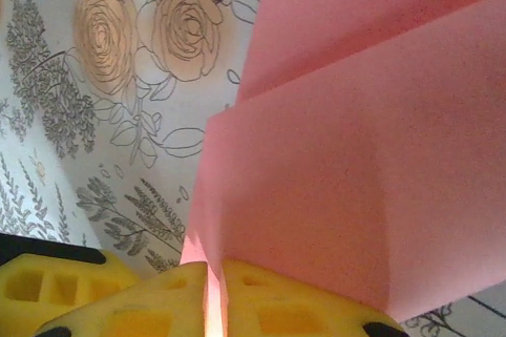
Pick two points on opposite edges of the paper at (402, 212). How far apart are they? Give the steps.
Physical span: about 4.0 cm
Edge pixels: (339, 62), (442, 304)
Apparent span = sqrt((442 - 339)^2 + (304 - 62)^2) = 263 px
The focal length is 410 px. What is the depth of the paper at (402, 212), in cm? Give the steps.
Distance from the camera = focal length * physical span / apparent span = 410 * 4.0 / 263 = 6.2 cm
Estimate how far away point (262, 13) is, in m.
0.088
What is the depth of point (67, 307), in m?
0.122
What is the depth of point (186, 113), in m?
0.114
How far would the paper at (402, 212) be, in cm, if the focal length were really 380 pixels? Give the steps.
Distance from the camera = focal length * physical span / apparent span = 380 * 4.0 / 263 = 5.8 cm
